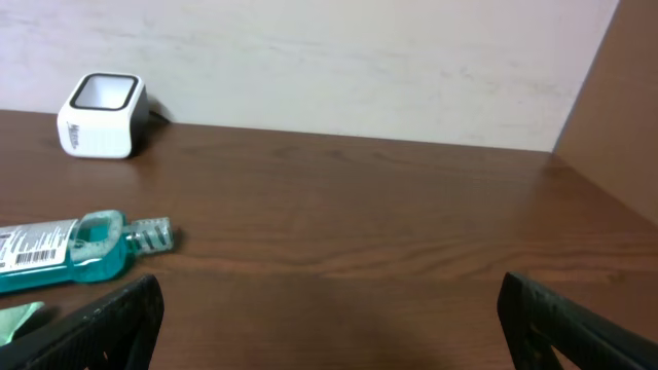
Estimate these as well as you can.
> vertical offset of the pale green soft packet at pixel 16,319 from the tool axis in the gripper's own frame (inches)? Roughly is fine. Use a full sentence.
The up/down offset of the pale green soft packet at pixel 16,319 from the tool axis, in the gripper's frame, is 4 in down.
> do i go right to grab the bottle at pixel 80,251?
no
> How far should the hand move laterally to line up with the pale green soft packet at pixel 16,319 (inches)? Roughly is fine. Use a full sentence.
Relative to the jaws, the side-to-side position of the pale green soft packet at pixel 16,319 is 8 in to the left.
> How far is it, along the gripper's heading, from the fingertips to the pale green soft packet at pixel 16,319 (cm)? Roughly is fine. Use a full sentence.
Moving straight along its axis, the tool tip reaches the level of the pale green soft packet at pixel 16,319 after 9 cm.
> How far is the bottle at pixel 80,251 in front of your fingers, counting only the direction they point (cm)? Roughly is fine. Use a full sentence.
Measured along the approach axis, the fingertips are short of the bottle at pixel 80,251 by 14 cm.
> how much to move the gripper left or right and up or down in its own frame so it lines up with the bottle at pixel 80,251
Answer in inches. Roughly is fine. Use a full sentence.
The sideways and vertical offset from the gripper's axis to the bottle at pixel 80,251 is 8 in to the left and 3 in down.
